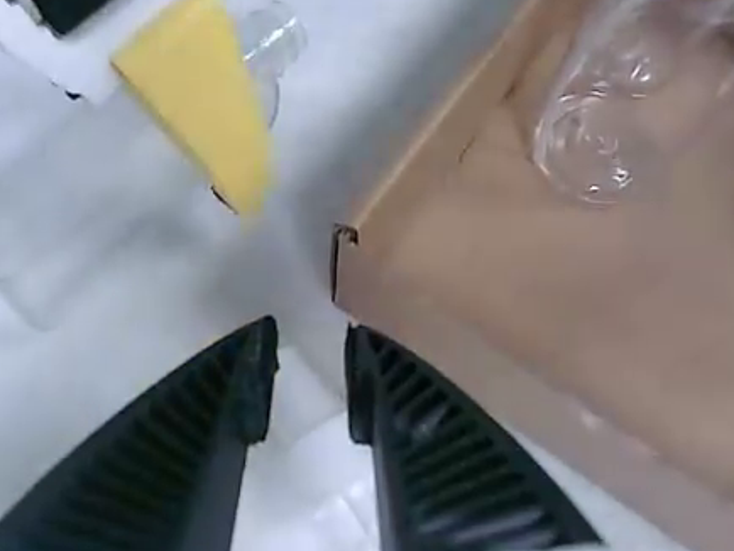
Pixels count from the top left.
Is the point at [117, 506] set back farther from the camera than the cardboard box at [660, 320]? No.
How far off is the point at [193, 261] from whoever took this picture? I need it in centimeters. 22.4
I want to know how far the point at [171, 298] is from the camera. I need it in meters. 0.219
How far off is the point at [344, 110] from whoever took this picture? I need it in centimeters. 24.7
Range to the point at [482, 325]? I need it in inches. 9.0
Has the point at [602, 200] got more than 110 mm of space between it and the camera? Yes.
